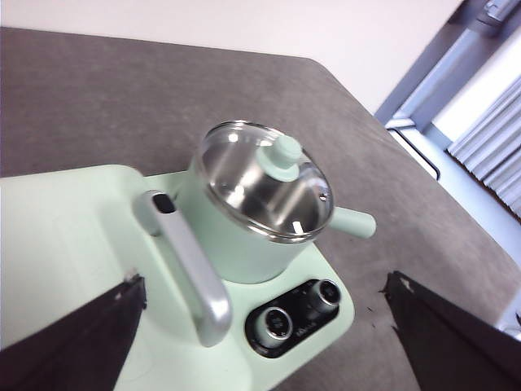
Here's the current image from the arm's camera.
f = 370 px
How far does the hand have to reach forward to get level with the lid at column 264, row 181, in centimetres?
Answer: ~22.9 centimetres
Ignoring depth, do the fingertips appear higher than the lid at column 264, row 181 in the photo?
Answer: no
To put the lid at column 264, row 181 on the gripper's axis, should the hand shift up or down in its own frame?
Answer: down
